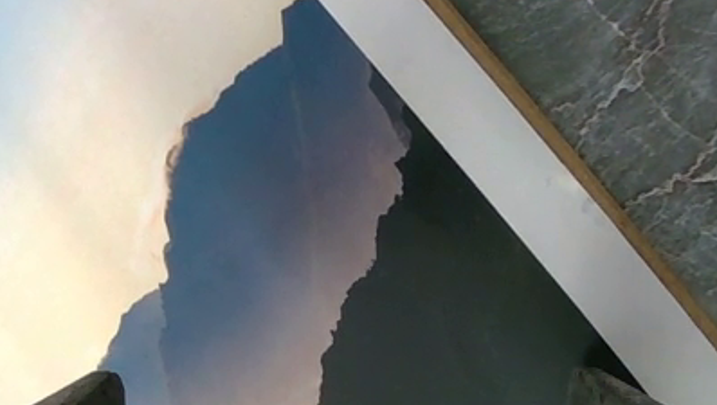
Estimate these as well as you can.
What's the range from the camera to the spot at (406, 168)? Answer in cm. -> 15.3
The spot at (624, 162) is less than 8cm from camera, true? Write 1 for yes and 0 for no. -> 0
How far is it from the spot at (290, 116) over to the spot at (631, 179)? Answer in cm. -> 6.9
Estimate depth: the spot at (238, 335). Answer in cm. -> 19.9
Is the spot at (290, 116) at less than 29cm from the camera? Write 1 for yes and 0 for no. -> 1
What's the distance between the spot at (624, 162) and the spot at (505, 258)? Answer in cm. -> 2.8
